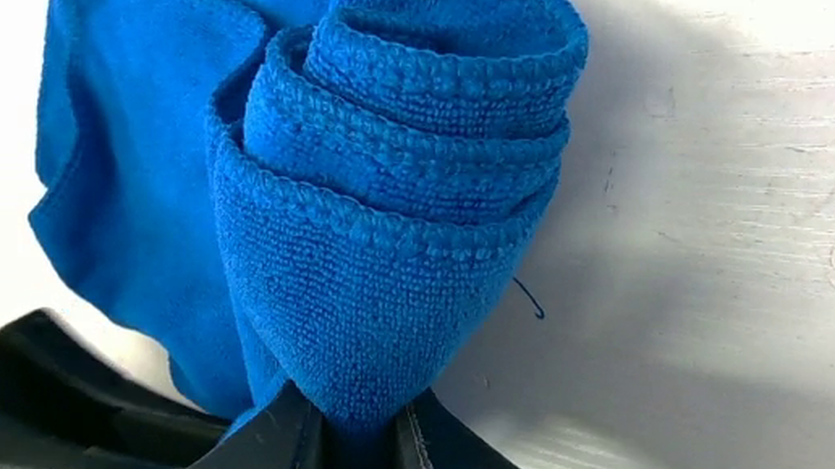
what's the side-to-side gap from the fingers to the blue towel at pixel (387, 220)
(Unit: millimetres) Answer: 4 mm to the right
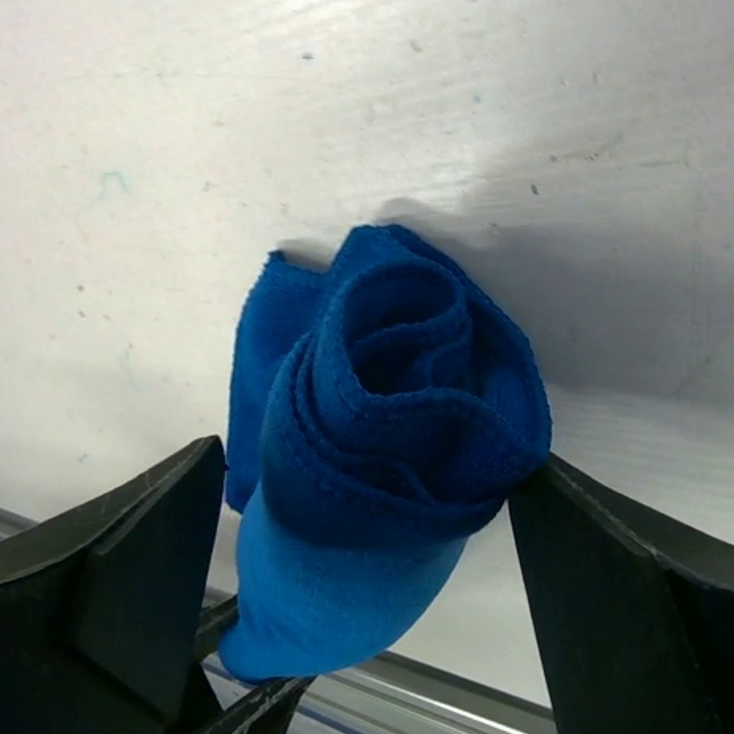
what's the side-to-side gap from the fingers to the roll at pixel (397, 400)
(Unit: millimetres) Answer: 6 mm to the right
